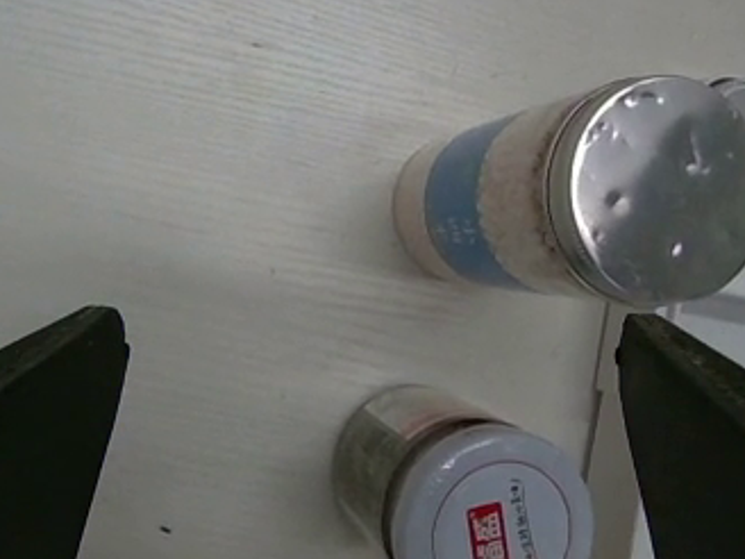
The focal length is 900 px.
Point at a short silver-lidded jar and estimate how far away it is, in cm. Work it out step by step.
Location: (621, 194)
Endpoints: (561, 102), (602, 298)
Size in pixels = √((602 − 561)² + (298 − 102)²) = 200 px
Real size ≈ 5.1 cm
Depth = focal length × real size ÷ size in pixels = 900 × 5.1 ÷ 200 = 22.9 cm
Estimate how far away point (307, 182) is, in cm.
34.2
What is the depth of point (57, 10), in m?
0.317
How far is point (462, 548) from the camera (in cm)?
25.7
